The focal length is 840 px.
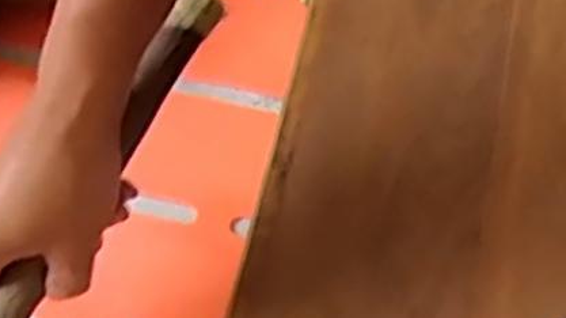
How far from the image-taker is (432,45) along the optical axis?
0.616 m

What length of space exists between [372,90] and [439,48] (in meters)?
0.061

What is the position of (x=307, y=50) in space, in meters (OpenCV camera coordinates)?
(0.019, -0.080, 0.622)

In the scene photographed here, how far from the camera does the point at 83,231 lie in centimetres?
46.5

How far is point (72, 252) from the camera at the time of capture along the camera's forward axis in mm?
468

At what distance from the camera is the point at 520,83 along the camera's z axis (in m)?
0.597

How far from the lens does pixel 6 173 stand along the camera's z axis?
44.7cm

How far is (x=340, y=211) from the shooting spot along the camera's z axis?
0.568 metres

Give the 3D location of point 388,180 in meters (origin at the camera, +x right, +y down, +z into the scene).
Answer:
(0.073, 0.014, 0.575)

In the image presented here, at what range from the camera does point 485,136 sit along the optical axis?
23.00 inches

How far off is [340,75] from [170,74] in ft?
0.497

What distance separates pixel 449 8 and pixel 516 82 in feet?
0.257

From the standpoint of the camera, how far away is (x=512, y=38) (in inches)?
24.16

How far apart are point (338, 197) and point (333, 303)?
0.241 feet

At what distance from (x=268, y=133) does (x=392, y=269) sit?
28.6 cm

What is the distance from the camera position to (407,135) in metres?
0.588

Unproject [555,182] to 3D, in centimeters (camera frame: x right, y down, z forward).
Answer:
(18.8, 1.6, 56.9)
